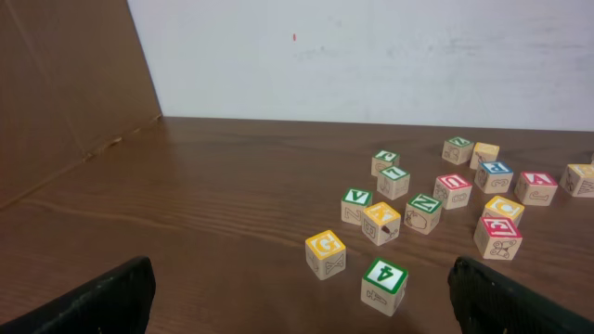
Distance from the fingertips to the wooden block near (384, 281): 0.183 meters.
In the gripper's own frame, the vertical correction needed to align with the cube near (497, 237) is 0.112 meters down.
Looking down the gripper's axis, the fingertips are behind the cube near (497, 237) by 0.156 meters.
